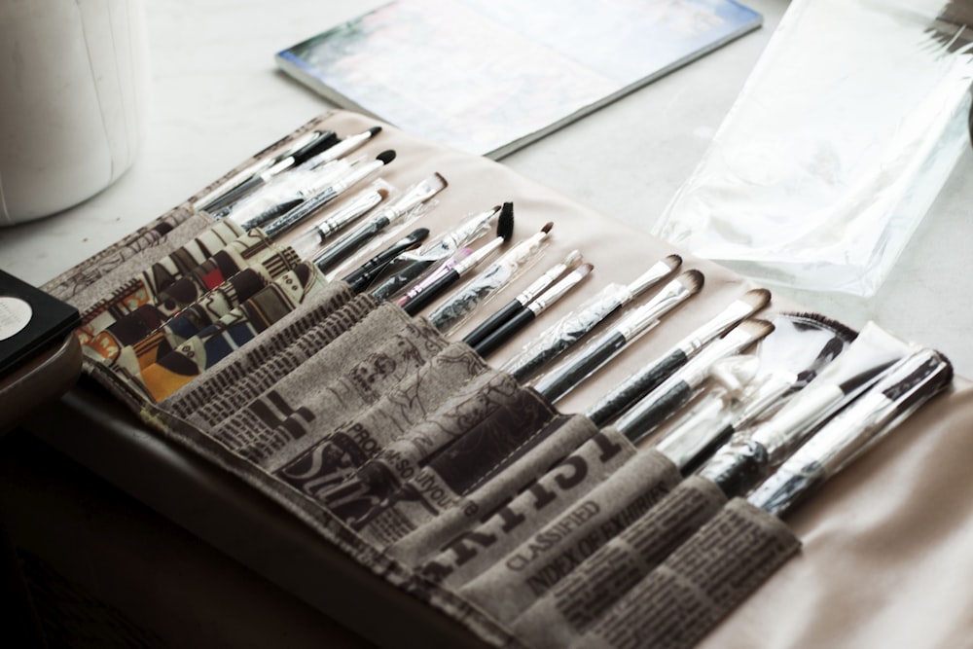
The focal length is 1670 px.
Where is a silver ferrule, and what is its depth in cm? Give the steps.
Position in the image: (715, 326)
Edge pixels: (681, 349), (749, 304)
Span in the image = √((749 - 681)² + (349 - 304)²) = 82 px
Actual span ≈ 3.6 cm
Distance = focal length · actual span / span in the image = 1670 · 3.6 / 82 = 73.3 cm
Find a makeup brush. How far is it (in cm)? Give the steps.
Position in the image: (805, 410)
Edge pixels: (715, 482), (896, 338)
Span in the image = √((896 - 715)² + (482 - 338)²) = 231 px
Actual span ≈ 9.3 cm
Distance = focal length · actual span / span in the image = 1670 · 9.3 / 231 = 67.2 cm
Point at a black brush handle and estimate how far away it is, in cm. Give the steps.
Position in the image: (635, 388)
Edge pixels: (591, 419), (685, 353)
Span in the image = √((685 - 591)² + (419 - 353)²) = 115 px
Actual span ≈ 4.8 cm
Distance = focal length · actual span / span in the image = 1670 · 4.8 / 115 = 69.7 cm
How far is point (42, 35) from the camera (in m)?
0.828
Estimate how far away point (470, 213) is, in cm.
81.8
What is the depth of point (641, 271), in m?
0.772
